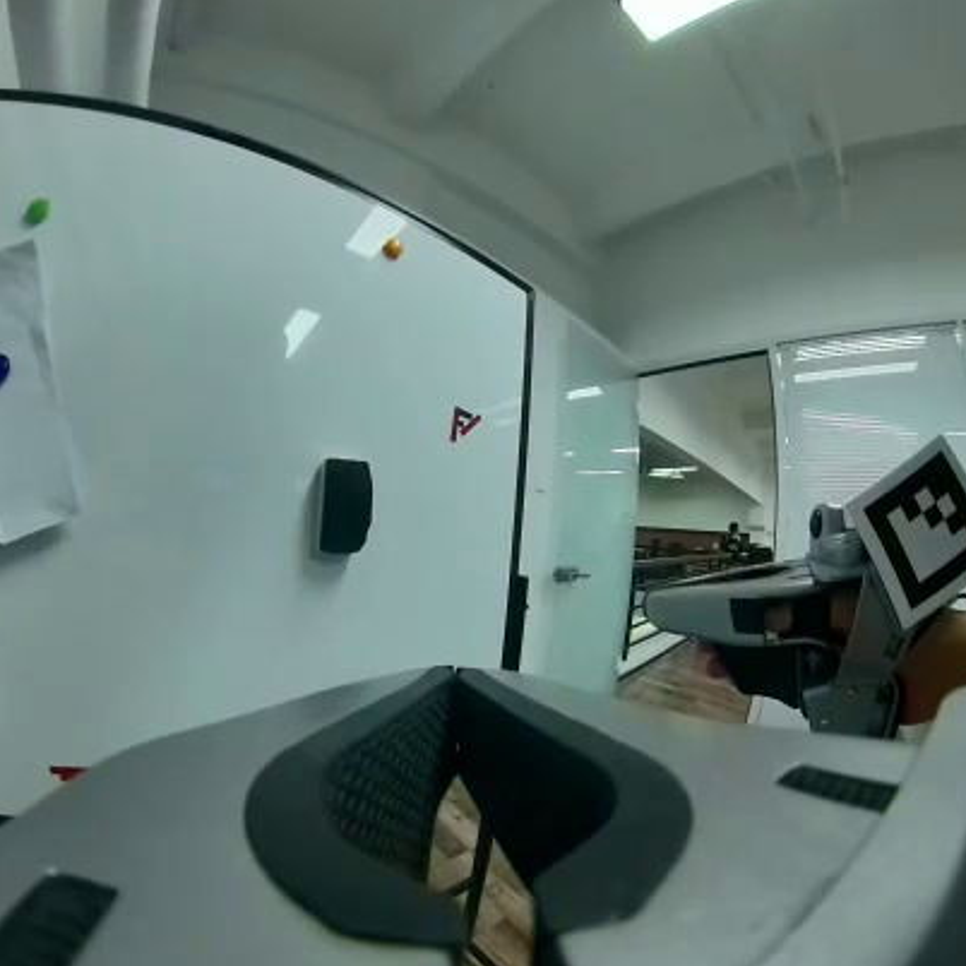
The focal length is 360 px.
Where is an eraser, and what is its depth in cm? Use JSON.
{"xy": [342, 505], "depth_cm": 41.6}
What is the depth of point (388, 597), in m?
0.491
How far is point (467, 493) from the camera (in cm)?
58.1
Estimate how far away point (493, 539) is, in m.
0.618
